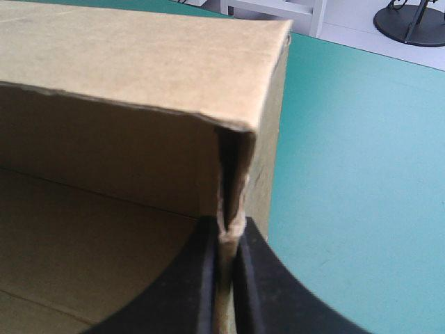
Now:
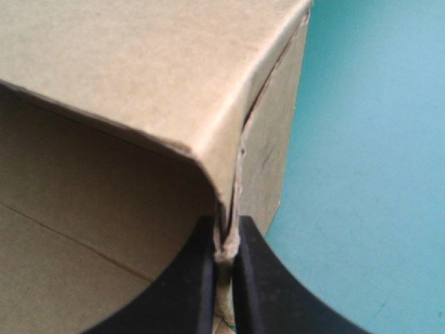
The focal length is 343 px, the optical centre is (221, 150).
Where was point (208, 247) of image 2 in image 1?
on the gripper
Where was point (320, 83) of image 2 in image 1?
[287, 148]
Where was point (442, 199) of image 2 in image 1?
[423, 275]
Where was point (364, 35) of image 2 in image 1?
[329, 100]
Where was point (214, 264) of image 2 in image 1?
on the gripper
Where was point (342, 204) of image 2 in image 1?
[316, 285]
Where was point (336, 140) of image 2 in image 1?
[306, 210]
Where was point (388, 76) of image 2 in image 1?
[355, 140]
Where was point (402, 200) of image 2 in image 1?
[381, 278]
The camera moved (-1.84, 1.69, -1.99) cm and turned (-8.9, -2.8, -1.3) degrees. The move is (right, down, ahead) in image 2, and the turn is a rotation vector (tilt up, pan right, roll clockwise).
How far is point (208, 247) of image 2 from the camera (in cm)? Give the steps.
In image 1: it moves with the camera, so can't triangulate
Depth by eye ≈ 9.5 cm
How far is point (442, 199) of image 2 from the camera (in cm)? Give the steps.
In image 1: (423, 275)
Lens distortion: small
With the camera's turn undone = (423, 275) rotated by (8.9, 2.8, 1.3) degrees = (434, 225)
Shift in y = 225 - 199 = 26 px
Pixels from centre = 225 - 150 = 75 px
Depth = (focal length · move down - pixels from centre · move ahead) / shift = (343 · 1.69 - 75 · (-1.99)) / 26 = (579.67 - (-149.25)) / 26 = 728.92 / 26 = 28.0 cm
